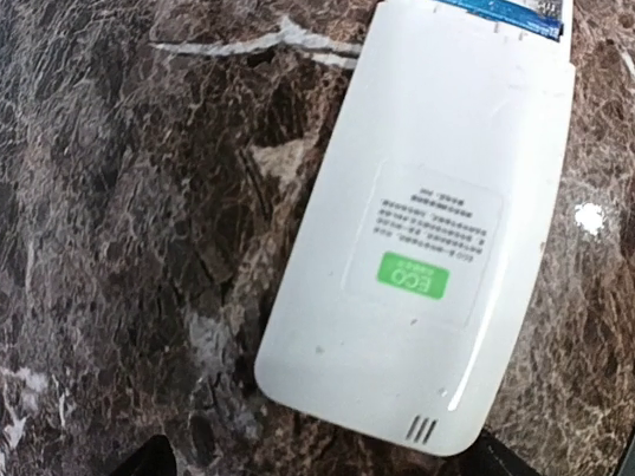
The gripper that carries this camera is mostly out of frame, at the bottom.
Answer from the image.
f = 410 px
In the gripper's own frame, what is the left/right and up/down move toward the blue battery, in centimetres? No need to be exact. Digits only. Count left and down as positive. -4, -11
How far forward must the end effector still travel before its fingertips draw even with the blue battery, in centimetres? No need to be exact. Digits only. 4
